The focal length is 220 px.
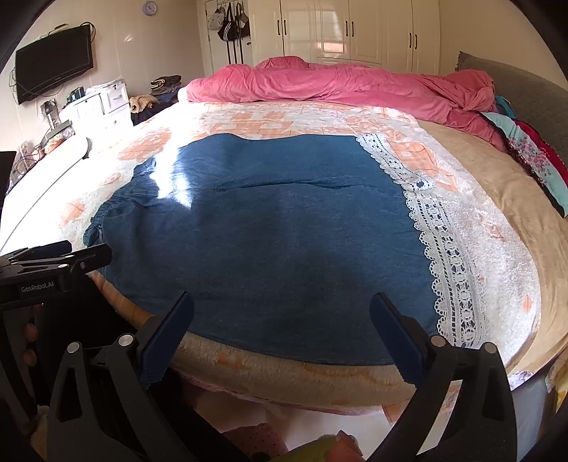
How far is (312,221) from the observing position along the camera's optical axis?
0.726 ft

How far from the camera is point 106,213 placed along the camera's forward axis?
0.242 metres

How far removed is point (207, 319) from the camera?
16.5 centimetres

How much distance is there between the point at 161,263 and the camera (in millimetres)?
200

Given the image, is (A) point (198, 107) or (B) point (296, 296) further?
(A) point (198, 107)

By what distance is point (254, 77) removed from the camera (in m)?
0.740

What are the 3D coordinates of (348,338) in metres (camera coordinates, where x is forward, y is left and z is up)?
(0.147, -0.050, -0.080)

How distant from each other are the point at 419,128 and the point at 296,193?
544 mm

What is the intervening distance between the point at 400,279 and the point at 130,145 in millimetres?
757

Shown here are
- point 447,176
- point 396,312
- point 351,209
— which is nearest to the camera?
point 396,312

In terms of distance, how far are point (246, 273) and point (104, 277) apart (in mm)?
179

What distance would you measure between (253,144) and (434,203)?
332 mm

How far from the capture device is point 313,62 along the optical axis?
2.028 metres

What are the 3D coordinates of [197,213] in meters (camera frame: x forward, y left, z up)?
(0.245, 0.101, 0.025)

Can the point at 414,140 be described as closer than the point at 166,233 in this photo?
No

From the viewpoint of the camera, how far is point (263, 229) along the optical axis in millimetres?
224

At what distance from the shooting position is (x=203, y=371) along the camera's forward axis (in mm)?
153

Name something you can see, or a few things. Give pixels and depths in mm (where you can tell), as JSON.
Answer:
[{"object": "pink duvet", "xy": [337, 83], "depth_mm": 695}, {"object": "lace hems", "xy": [437, 242]}, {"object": "wall TV", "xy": [53, 62]}]
